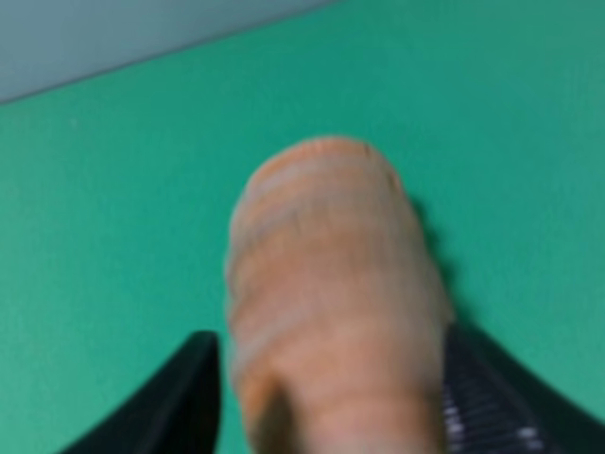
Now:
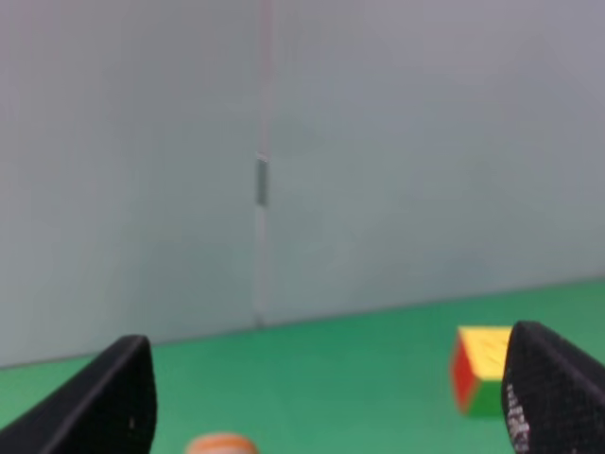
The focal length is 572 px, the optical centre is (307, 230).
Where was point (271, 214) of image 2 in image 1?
out of view
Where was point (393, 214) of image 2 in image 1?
out of view
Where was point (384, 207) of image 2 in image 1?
out of view
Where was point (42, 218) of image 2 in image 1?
out of view
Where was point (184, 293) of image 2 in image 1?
out of view
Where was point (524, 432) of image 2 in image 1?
on the gripper
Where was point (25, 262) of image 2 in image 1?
out of view
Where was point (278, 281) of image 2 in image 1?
out of view
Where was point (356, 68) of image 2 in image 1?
out of view
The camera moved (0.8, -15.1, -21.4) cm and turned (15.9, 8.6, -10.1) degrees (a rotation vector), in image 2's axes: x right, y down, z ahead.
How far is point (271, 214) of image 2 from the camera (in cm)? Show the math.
Same point in image 1: out of view, so can't triangulate
Depth by eye ≈ 56.7 cm
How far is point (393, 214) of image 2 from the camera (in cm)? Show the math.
Same point in image 1: out of view, so can't triangulate
Depth by eye ≈ 61.3 cm
